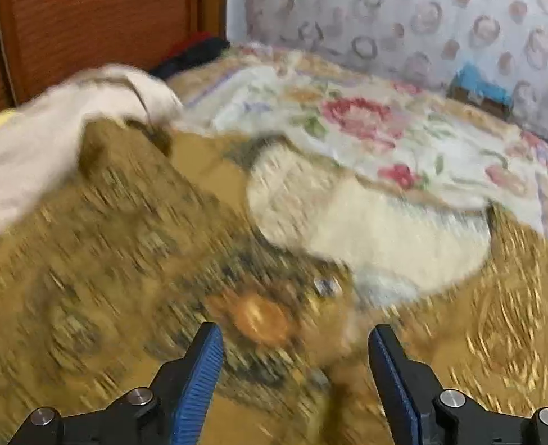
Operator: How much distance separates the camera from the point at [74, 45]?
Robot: The point at [74, 45] appears at a camera distance of 70.4 centimeters.
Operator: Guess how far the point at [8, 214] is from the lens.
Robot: The point at [8, 214] sits 19.8 centimeters from the camera.
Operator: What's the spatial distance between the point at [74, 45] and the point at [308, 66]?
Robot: Straight-line distance, the point at [74, 45] to the point at [308, 66]: 80.7 centimeters.
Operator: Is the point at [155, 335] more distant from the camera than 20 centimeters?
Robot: no
